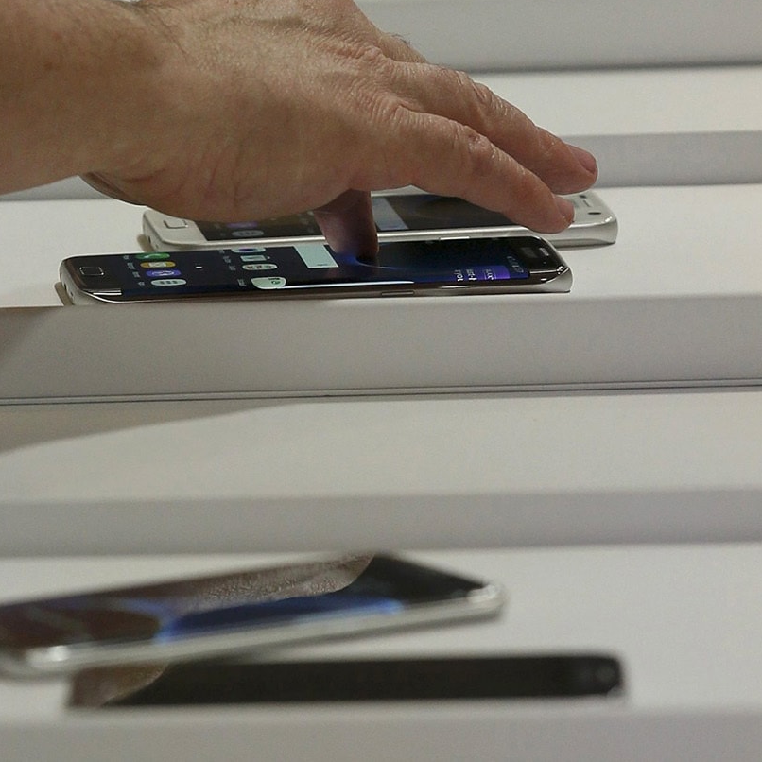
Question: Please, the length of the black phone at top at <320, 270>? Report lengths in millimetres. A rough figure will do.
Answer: 153mm

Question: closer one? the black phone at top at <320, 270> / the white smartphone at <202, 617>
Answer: the white smartphone

